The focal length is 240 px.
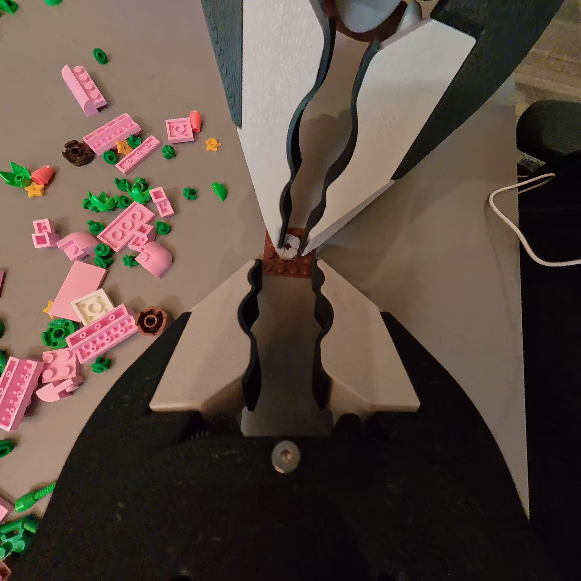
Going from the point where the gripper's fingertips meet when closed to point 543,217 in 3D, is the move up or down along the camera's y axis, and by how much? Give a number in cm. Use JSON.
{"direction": "up", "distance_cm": 3.7}

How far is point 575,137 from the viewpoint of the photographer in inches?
10.60

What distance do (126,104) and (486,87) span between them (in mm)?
210

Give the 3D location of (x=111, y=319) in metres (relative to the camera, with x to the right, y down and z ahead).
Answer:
(-0.097, 0.016, 0.132)

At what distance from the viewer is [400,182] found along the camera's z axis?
0.18 m

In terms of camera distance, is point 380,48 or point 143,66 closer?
point 380,48

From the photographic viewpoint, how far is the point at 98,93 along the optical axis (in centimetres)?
16.1

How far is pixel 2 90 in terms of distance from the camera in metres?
0.16

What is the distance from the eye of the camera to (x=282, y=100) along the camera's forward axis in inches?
3.26

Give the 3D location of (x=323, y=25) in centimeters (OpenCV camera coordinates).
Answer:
(0.9, -7.5, 6.9)

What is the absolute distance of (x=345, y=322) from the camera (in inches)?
3.59

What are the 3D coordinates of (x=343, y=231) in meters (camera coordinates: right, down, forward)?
(0.035, -0.040, 0.164)

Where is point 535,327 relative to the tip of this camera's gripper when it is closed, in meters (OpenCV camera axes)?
(0.159, 0.038, 0.005)

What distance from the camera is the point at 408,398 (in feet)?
0.21

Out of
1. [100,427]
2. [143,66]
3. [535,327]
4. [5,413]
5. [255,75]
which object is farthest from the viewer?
[143,66]

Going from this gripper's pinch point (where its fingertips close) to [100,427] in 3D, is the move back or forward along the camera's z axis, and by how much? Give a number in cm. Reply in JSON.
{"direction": "back", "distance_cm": 9.4}

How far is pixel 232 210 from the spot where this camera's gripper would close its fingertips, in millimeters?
55

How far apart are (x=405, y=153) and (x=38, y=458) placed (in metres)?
0.22

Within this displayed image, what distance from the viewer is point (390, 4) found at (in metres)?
0.08

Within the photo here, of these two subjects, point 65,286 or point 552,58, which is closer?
point 65,286

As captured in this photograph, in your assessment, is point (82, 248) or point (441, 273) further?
point (441, 273)

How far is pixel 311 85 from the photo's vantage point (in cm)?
7.9

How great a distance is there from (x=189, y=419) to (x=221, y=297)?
0.05 meters

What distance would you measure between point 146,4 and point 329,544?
0.33m

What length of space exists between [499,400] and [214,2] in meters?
0.22

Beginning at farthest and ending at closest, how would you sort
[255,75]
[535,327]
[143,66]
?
[143,66]
[535,327]
[255,75]

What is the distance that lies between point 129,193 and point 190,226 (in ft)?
0.13
